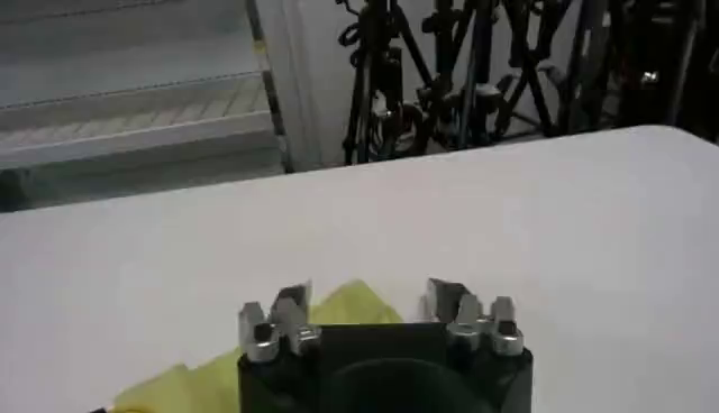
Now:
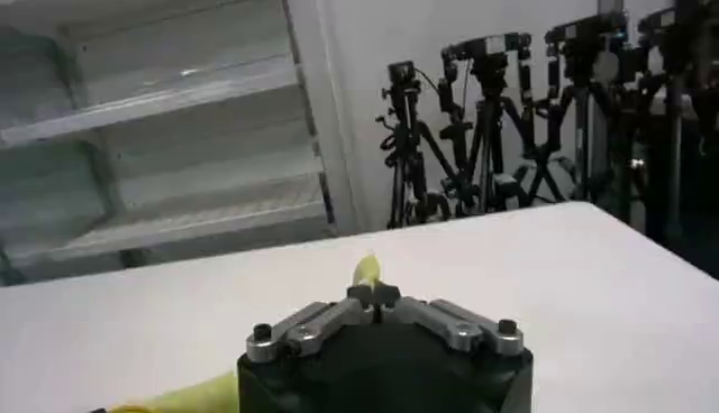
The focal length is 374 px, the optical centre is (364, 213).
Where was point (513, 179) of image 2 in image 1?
[497, 90]
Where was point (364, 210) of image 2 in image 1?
[314, 122]
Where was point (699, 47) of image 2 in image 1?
out of view
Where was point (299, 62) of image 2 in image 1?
out of view
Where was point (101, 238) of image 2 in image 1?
out of view
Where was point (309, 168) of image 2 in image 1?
[247, 65]
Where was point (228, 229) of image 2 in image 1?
[136, 146]
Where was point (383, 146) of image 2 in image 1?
[342, 39]
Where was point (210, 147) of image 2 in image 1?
[100, 27]
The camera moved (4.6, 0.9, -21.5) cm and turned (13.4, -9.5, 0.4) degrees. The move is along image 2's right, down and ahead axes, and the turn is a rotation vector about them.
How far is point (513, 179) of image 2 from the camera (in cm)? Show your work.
Same point in image 1: (497, 90)
Lens distortion: small
With the camera's turn undone = (497, 90) rotated by (-13.4, 9.5, -0.4) degrees = (563, 175)
Disparity in x = 563 - 513 = 50 px
Pixels from centre = 563 - 364 = 199 px
Depth = (focal length * move right - pixels from centre * move ahead) / disparity = (374 * 4.6 - 199 * (-21.5)) / 50 = (1720.4 - (-4278.5)) / 50 = 5998.9 / 50 = 120.0 cm
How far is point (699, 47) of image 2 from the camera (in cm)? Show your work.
Same point in image 1: out of view, so can't triangulate
Depth ~ 101.9 cm
